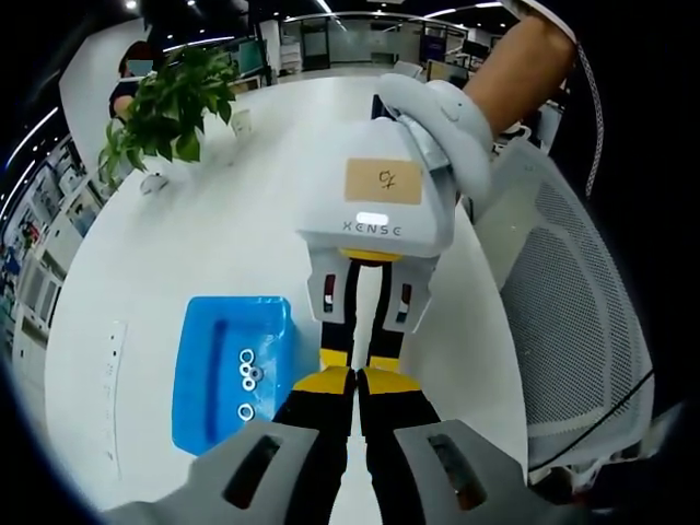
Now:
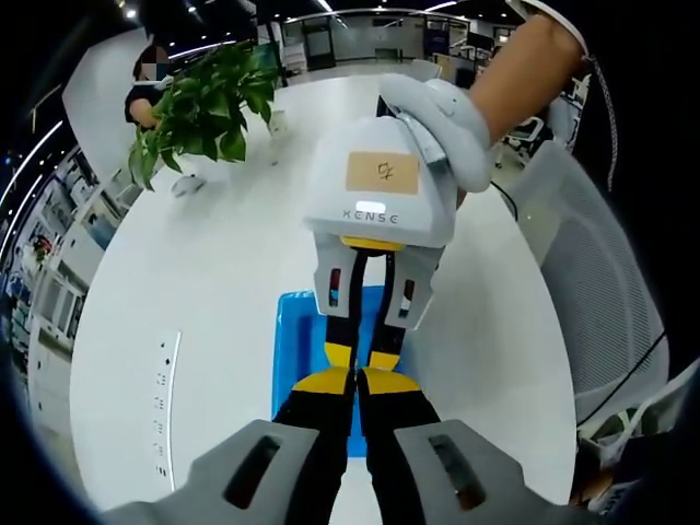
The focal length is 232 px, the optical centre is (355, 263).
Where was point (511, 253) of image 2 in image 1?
[461, 265]
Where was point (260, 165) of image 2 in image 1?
[218, 166]
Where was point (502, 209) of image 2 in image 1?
[459, 215]
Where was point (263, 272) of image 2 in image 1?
[195, 274]
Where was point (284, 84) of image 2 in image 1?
[269, 83]
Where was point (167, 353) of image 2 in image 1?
[115, 345]
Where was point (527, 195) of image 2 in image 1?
[491, 199]
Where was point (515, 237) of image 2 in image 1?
[470, 247]
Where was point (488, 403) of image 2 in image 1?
hidden
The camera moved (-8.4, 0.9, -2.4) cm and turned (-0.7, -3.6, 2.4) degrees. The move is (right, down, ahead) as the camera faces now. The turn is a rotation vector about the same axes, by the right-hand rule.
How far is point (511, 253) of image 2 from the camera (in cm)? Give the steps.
In image 1: (461, 265)
Lens distortion: too large to triangulate
Depth by eye: about 30.4 cm
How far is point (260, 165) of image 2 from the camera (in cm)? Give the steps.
In image 1: (218, 166)
Lens distortion: too large to triangulate
Depth by eye: about 51.8 cm
